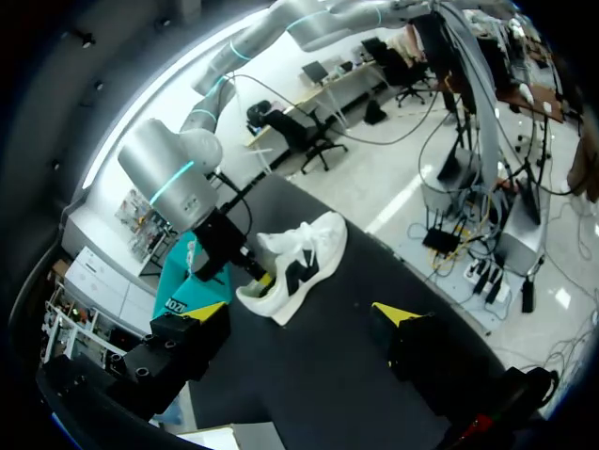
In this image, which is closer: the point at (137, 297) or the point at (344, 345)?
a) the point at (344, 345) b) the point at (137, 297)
a)
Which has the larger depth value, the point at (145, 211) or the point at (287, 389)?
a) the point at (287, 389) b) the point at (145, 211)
b)
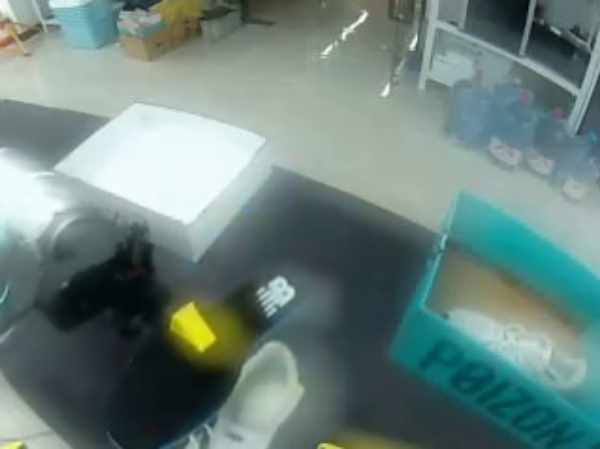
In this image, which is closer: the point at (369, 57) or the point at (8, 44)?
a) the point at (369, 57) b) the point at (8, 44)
a)
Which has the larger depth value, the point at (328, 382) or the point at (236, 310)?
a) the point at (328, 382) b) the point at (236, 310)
a)
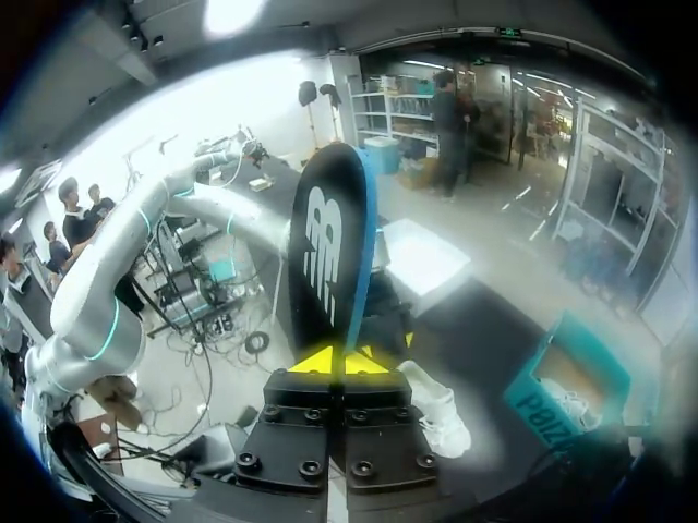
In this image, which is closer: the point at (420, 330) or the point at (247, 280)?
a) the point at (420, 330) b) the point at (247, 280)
a)
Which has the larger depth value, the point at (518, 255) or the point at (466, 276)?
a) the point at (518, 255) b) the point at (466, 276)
a)
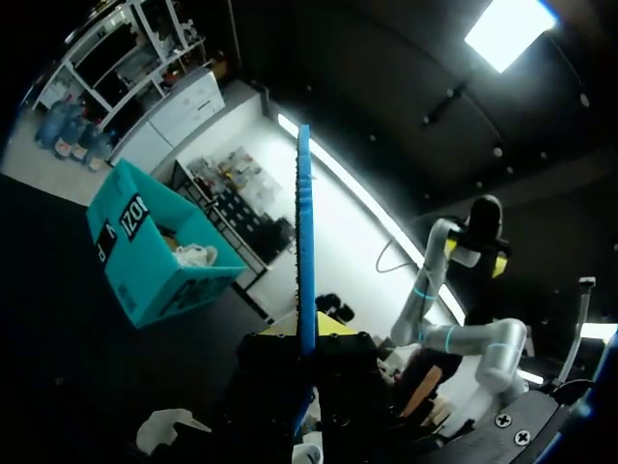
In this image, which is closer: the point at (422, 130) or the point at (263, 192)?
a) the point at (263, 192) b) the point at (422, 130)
b)
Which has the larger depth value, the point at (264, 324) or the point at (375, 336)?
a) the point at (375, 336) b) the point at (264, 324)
a)
